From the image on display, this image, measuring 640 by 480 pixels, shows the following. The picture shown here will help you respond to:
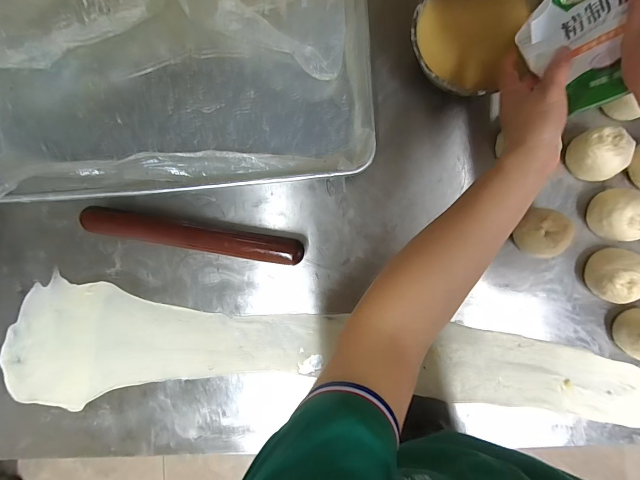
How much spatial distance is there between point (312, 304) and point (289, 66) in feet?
1.182

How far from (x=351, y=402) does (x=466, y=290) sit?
141mm

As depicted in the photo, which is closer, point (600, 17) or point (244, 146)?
point (600, 17)

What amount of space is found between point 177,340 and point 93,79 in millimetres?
422

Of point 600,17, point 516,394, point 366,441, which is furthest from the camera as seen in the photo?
point 516,394

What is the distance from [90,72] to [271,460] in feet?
1.931

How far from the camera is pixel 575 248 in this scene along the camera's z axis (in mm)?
453

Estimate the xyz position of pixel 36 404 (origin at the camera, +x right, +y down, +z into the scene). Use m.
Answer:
(-0.440, 0.255, 0.489)

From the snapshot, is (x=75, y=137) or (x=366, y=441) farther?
(x=75, y=137)

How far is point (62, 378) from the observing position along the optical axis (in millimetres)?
486

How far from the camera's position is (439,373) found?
18.16 inches

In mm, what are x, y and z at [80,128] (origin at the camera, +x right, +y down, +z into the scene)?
(-365, -170, 480)

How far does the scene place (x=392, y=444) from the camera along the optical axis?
7.82 inches

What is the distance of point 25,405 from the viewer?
48.4cm

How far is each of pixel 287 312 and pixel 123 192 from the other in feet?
0.950

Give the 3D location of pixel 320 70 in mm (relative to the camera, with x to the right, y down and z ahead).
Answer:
(1, -237, 441)

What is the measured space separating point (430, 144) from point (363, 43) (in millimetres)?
179

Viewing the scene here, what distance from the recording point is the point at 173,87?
480mm

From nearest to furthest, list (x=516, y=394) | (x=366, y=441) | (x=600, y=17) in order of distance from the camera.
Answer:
(x=366, y=441) → (x=600, y=17) → (x=516, y=394)

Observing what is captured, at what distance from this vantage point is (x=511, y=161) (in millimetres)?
291

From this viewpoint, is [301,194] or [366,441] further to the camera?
[301,194]

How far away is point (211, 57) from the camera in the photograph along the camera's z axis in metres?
0.479

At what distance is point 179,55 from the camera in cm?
47.9
